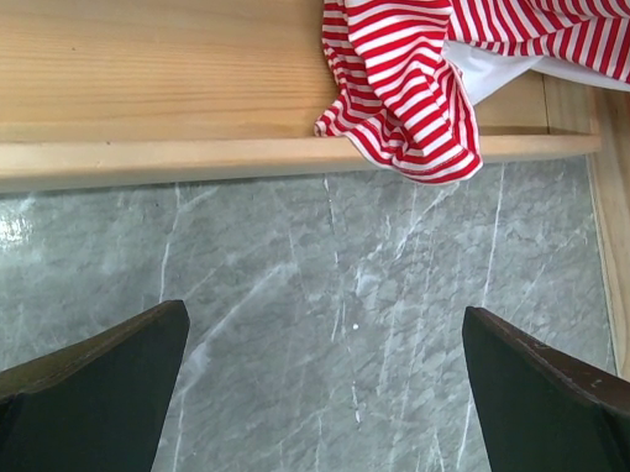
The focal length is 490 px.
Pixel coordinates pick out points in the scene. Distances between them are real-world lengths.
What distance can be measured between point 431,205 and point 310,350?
165 mm

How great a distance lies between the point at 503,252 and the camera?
461 millimetres

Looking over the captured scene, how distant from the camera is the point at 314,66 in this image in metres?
0.36

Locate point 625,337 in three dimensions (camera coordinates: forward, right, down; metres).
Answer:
(0.536, 0.363, 0.119)

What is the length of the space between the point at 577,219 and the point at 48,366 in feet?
1.82

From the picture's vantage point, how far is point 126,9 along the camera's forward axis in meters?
0.30

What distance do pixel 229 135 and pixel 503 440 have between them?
0.860 ft

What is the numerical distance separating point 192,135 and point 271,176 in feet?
0.20

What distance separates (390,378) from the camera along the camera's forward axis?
385 mm

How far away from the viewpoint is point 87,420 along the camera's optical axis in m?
0.09

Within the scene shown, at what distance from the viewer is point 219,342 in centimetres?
31.7

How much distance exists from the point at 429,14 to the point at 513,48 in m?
0.09

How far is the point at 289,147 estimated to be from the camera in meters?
0.29

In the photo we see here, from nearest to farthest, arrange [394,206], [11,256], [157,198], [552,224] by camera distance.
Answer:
1. [11,256]
2. [157,198]
3. [394,206]
4. [552,224]

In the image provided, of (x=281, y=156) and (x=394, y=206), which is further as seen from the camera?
(x=394, y=206)

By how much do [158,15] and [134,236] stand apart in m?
0.14

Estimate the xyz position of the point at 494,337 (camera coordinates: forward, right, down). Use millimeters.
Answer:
(113, 43, 24)

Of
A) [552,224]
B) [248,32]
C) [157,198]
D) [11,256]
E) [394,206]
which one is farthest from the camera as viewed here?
[552,224]

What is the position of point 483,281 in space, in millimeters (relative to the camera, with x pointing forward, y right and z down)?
(445, 159, 42)

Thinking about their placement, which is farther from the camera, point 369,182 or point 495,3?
point 369,182

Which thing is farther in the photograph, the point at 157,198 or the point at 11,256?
the point at 157,198

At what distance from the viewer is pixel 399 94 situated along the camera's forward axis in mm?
291

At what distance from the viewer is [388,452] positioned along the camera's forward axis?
379 millimetres
